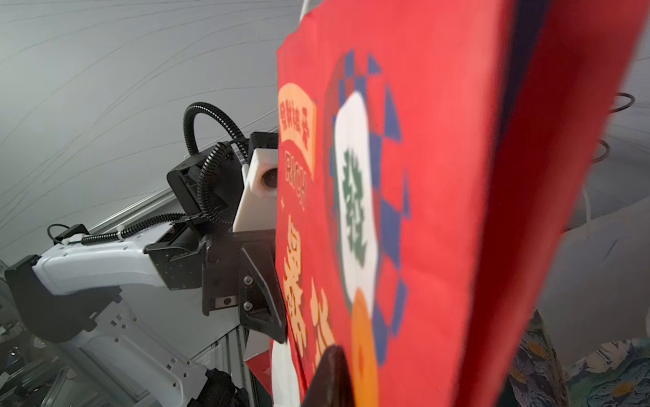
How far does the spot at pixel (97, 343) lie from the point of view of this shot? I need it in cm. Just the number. 49.4
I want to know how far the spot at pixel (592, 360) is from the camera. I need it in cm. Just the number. 23.0
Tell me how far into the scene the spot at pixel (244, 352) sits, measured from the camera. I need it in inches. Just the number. 31.9
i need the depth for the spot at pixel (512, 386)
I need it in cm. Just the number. 35.6
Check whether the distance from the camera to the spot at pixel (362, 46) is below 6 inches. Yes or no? yes
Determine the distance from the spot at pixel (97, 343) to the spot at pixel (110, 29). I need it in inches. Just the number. 21.6
